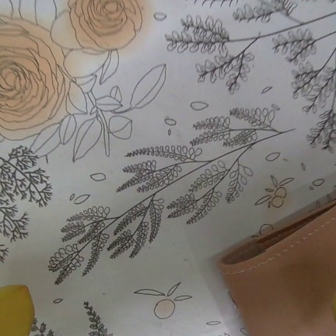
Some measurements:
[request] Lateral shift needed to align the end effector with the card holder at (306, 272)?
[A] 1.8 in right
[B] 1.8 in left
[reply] A
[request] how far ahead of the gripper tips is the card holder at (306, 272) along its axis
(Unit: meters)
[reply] 0.018 m
